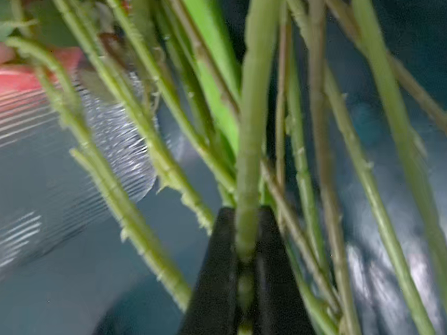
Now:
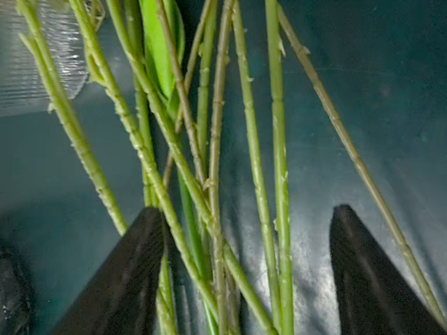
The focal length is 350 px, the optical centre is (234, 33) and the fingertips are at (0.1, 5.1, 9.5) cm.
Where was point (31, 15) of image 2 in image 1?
[79, 124]
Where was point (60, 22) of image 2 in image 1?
[112, 115]
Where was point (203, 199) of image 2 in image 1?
[335, 323]
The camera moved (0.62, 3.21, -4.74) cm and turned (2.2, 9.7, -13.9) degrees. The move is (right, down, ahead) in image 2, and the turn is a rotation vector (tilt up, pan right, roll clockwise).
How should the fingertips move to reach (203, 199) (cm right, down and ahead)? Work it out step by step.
Match in image 1: (335, 323)
Lens distortion: small
With the camera's turn undone = (335, 323) rotated by (-2.2, -9.7, 13.9) degrees = (202, 350)
Shift in y = 350 - 199 = 151 px
Pixels from centre = 350 - 33 = 317 px
Depth = (focal length * move down - pixels from centre * move ahead) / shift = (350 * 3.21 - 317 * (-4.74)) / 151 = (1123.5 - (-1502.58)) / 151 = 2626.08 / 151 = 17.4 cm
Right of the camera: about -1.6 cm
Down from the camera: about 7.7 cm
Offset = (right, down, depth) - fingertips = (-1.6, 7.7, 17.4) - (0.1, 5.1, 9.5) = (-1.7, 2.6, 7.9) cm
Is that point where the fingertips would close? no
